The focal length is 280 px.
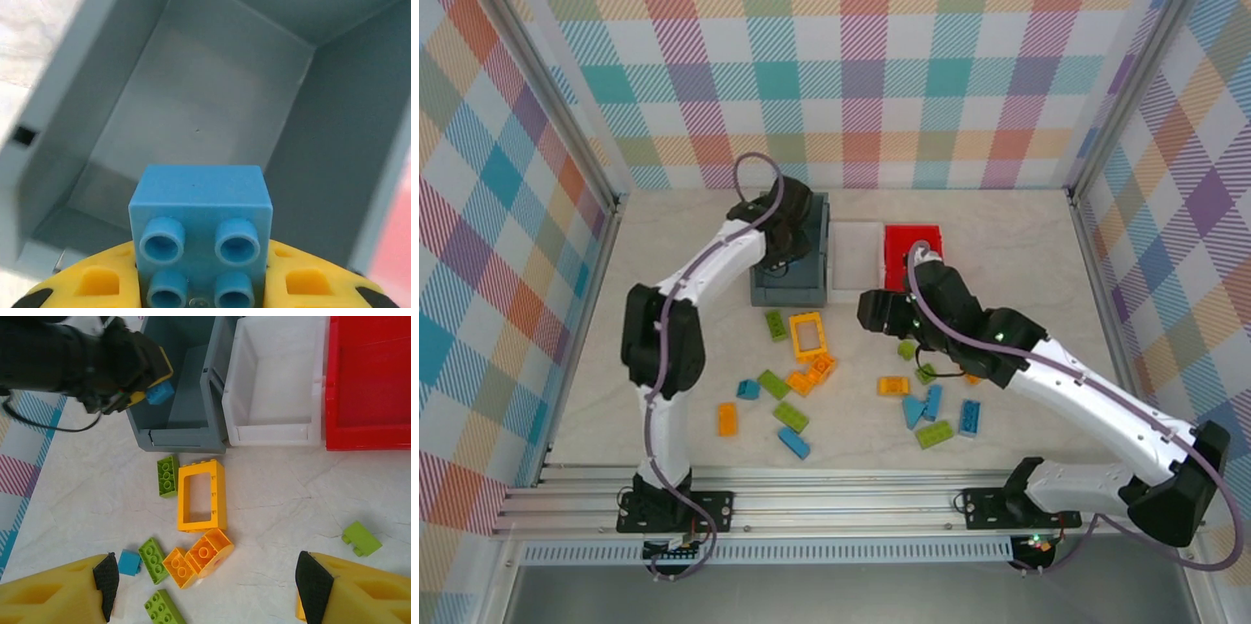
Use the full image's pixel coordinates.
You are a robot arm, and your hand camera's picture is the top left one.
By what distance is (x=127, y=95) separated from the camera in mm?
205

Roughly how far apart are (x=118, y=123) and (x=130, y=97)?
2.1 centimetres

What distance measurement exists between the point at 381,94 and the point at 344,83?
0.131 feet

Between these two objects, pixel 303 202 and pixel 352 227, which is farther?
pixel 303 202

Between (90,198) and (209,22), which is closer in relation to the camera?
(90,198)

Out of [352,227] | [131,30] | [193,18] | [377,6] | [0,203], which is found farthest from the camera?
[193,18]

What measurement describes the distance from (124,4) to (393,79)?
0.130 metres

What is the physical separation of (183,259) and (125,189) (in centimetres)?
15.0

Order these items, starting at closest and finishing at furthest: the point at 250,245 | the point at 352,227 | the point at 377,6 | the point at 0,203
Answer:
1. the point at 250,245
2. the point at 0,203
3. the point at 352,227
4. the point at 377,6

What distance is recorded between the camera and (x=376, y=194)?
12.1 cm

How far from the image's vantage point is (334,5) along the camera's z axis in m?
0.191

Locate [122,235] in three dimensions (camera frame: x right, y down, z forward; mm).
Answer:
(-57, 55, 193)

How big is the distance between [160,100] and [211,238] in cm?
16.4

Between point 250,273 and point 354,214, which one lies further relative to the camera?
point 354,214

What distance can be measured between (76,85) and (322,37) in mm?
198

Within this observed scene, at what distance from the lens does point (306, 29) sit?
226 millimetres

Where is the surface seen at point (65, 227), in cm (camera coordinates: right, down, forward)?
(-8.3, 4.3, 16.4)

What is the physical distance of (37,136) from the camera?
9.4 centimetres

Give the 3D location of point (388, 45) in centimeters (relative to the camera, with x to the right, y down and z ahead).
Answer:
(10.0, -6.0, 15.5)

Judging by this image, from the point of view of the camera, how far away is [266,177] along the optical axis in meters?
0.219

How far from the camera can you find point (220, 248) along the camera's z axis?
5.9 centimetres

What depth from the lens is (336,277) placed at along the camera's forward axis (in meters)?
0.066

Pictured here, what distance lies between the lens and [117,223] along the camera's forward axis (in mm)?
202
